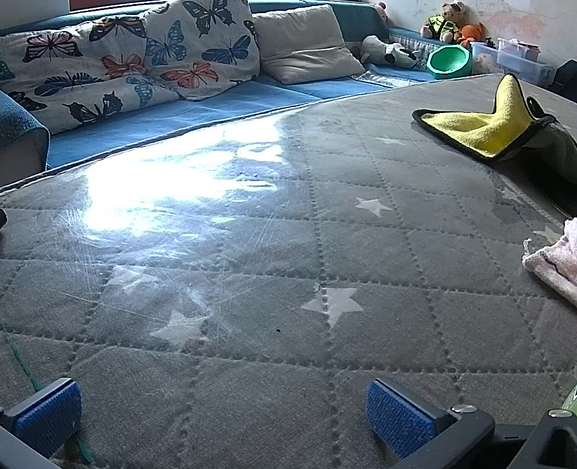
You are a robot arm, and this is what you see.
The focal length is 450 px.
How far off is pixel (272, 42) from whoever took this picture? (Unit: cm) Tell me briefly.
Approximately 197.5 cm.
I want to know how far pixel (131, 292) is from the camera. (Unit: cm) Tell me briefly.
The camera is 20.1 cm from pixel (131, 292).
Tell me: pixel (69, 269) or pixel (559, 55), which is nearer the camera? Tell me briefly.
Pixel (69, 269), I think.
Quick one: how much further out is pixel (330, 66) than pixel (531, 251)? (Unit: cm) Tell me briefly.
Estimated 178.4 cm.
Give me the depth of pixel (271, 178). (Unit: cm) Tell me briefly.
Its depth is about 31.7 cm.
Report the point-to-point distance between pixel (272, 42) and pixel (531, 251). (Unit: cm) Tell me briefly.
Estimated: 195.2 cm.
